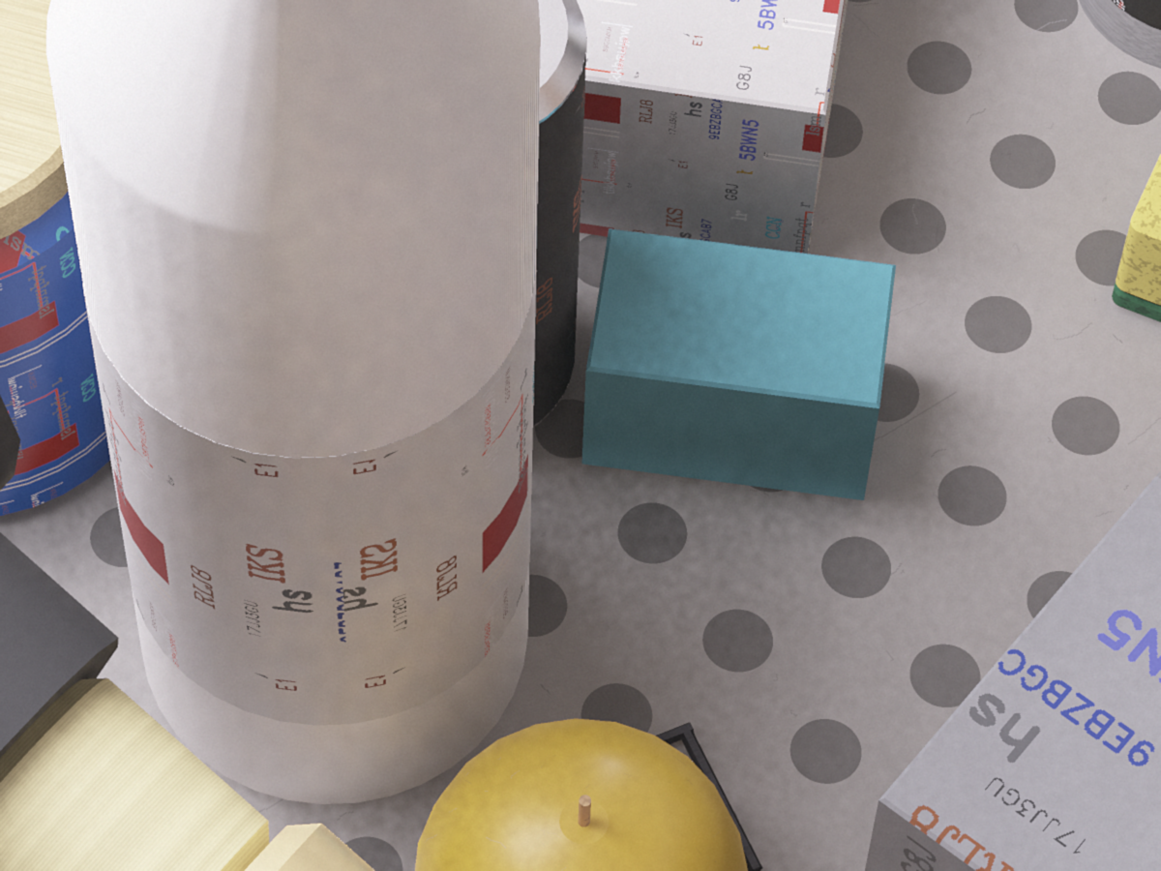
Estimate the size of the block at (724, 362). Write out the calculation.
Real size ≈ 6.6 cm
Edge pixels: (590, 345), (882, 383)
Size in pixels = sqrt((882 - 590)^2 + (383 - 345)^2) = 294 px
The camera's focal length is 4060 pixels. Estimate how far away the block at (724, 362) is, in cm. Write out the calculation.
Distance = focal length * real size / size in pixels = 4060 * 6.6 / 294 = 91.1 cm
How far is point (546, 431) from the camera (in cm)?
95.2
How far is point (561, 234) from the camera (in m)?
0.887
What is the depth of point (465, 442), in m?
0.789
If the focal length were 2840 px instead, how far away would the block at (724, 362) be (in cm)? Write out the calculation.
Distance = focal length * real size / size in pixels = 2840 * 6.6 / 294 = 63.8 cm
